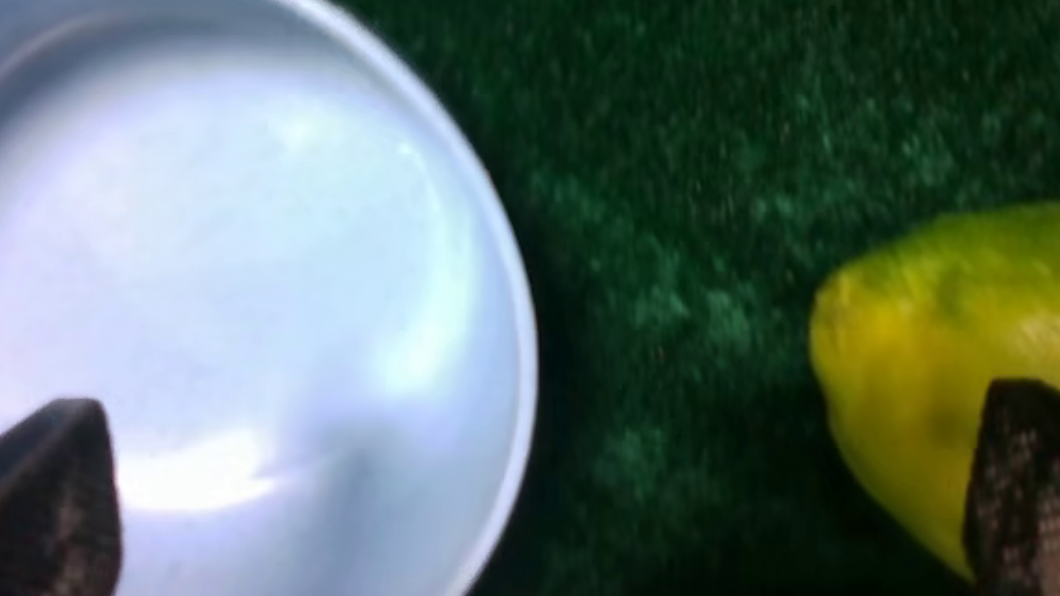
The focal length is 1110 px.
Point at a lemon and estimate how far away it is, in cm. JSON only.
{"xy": [977, 298], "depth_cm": 15.4}
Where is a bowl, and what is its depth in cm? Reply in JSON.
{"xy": [202, 214], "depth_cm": 18.7}
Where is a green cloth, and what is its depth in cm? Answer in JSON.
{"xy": [745, 2], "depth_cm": 18.4}
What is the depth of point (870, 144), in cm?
19.0
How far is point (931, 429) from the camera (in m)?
0.155
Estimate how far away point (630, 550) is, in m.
0.206
